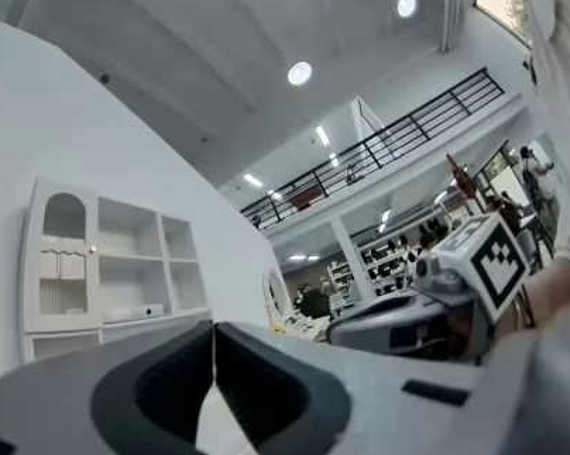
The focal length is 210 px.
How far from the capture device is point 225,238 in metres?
2.177

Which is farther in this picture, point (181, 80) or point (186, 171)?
point (181, 80)

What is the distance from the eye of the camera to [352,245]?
14.514 feet

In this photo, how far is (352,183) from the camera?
4.753 meters

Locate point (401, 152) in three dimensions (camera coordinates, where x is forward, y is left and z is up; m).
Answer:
(4.759, -2.729, 1.641)

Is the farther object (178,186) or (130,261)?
(178,186)

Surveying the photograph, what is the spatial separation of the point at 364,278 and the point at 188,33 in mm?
5837

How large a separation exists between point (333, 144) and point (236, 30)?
435.0 centimetres

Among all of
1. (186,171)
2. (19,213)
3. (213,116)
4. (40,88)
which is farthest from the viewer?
(213,116)

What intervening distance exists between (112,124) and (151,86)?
10.515 ft

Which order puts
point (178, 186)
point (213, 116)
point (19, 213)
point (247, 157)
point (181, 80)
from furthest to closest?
point (247, 157)
point (213, 116)
point (181, 80)
point (178, 186)
point (19, 213)

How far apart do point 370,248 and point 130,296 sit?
4641mm

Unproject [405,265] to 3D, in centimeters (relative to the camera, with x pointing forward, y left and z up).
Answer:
(424.5, -242.0, -74.7)

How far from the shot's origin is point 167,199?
158.5 centimetres

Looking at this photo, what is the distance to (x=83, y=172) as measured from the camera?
0.905 m

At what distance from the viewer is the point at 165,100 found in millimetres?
3760

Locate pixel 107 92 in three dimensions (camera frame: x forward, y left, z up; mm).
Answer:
(1343, 1605, 1344)

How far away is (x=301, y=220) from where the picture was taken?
4.799 metres

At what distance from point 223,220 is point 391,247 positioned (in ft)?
12.467

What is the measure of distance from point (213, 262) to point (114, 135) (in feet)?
4.627

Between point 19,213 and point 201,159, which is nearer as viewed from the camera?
point 19,213

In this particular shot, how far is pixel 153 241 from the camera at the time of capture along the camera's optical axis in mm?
1073

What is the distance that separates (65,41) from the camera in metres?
1.466
